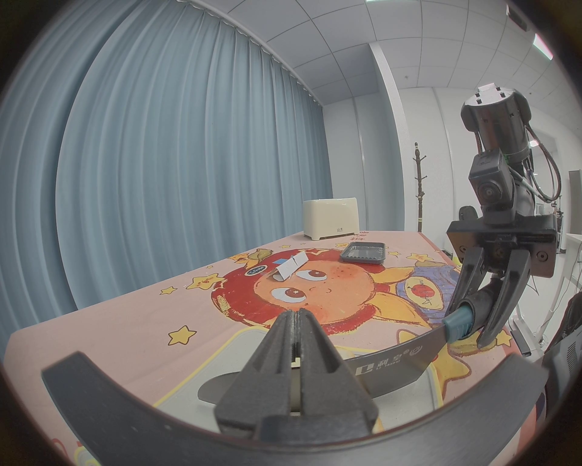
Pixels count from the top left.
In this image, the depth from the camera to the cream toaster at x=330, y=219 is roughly 61.7 cm.
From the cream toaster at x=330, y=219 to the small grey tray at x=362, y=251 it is 24.2 cm.
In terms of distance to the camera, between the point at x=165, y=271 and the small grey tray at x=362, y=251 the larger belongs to the point at x=165, y=271.
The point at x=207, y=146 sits 85.2 cm from the camera.
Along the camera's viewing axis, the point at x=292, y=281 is 28.9 cm out.
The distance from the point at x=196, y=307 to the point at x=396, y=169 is 217.6 cm.
